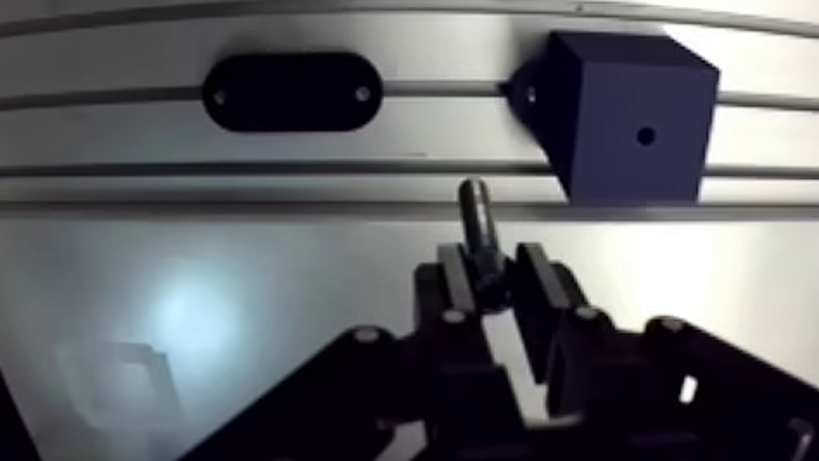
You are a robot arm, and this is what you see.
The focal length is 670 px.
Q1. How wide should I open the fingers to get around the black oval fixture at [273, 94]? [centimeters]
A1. 4.4 cm

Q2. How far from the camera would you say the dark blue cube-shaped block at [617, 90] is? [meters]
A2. 0.300 m

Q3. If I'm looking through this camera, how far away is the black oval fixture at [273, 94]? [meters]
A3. 0.363 m

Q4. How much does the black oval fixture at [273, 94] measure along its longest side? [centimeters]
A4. 10.3 cm

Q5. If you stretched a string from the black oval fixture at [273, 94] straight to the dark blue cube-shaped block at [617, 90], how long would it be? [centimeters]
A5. 18.4 cm

